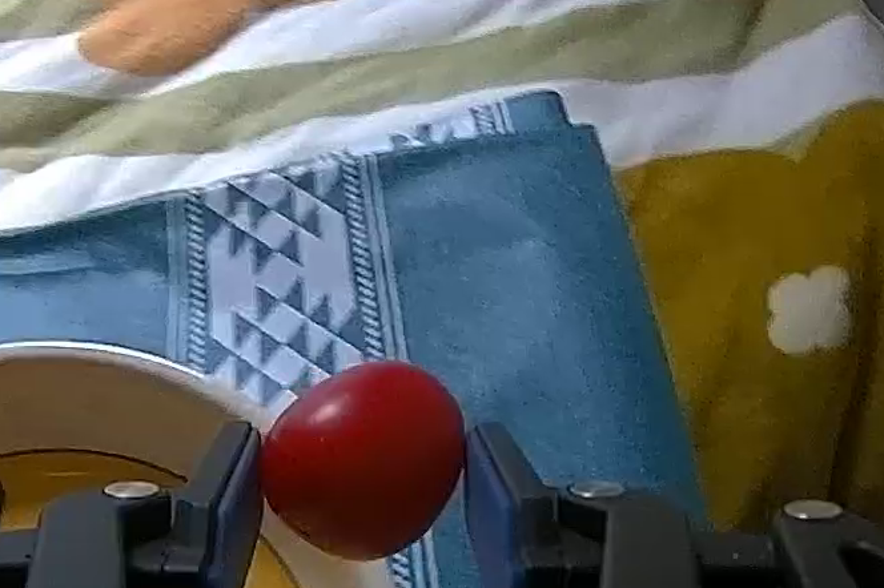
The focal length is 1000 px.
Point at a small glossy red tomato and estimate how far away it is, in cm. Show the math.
Position in the image: (361, 458)
Opposite edges: (304, 536), (429, 374)
Apparent size = sqrt((429 - 304)**2 + (536 - 374)**2) = 205 px
Real size ~ 3.0 cm
Distance = focal length * real size / apparent size = 1000 * 3.0 / 205 = 14.6 cm
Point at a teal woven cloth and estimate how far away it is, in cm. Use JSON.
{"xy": [473, 244], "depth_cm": 30.2}
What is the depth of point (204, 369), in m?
0.294
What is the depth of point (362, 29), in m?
0.706
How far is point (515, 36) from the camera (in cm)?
66.8
